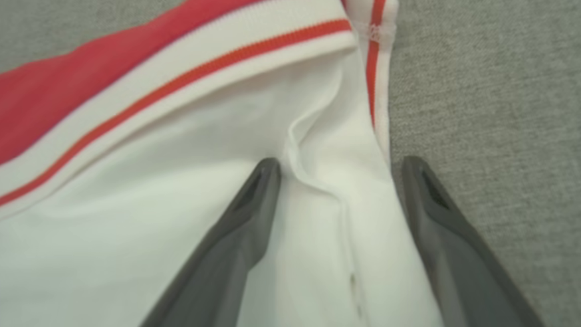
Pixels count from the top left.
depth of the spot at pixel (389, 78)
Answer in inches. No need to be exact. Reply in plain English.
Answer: It's roughly 4 inches from the lens.
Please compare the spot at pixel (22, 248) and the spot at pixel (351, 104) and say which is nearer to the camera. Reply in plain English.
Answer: Looks like the spot at pixel (351, 104).
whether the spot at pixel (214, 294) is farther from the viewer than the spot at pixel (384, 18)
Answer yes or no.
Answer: no
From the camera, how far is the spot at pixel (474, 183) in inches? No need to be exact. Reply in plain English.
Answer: It's 3 inches away.
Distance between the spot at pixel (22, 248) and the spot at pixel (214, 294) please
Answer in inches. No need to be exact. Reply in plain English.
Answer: About 4 inches.
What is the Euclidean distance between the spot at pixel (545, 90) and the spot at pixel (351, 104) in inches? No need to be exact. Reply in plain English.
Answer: Close to 2 inches.
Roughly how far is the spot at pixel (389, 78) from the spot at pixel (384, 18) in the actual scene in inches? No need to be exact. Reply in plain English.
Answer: Roughly 1 inch in a straight line.
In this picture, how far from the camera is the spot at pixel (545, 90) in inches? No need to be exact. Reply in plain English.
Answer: The camera is 3 inches from the spot at pixel (545, 90).
